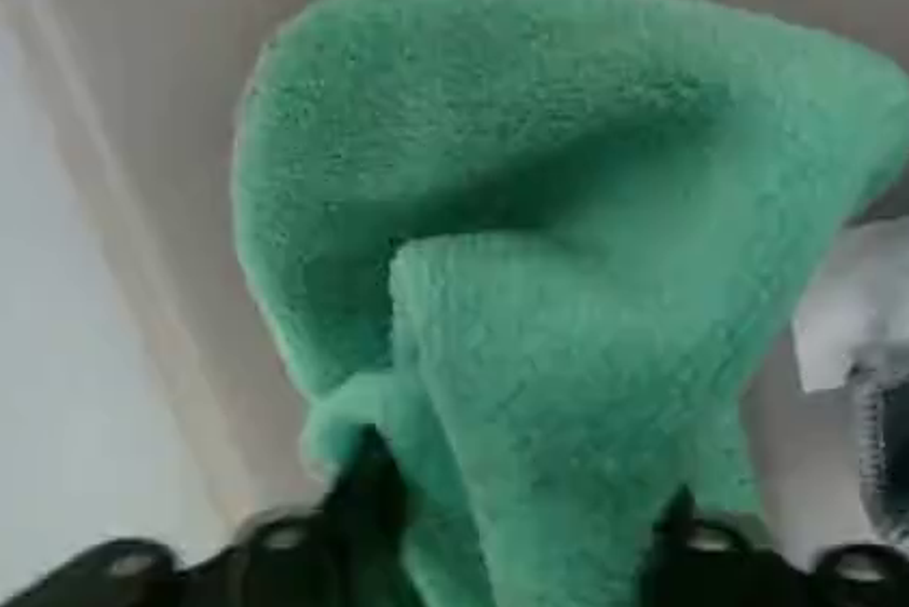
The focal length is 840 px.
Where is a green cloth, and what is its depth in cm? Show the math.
Pixel: (566, 225)
Edges: (231, 190), (739, 400)
Apparent size = sqrt((739 - 231)^2 + (400 - 190)^2) = 550 px
True size: about 8.6 cm
Depth = focal length * true size / apparent size = 840 * 8.6 / 550 = 13.1 cm
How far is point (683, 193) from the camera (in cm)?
12.1
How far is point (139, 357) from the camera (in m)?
0.183
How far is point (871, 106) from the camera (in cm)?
12.5
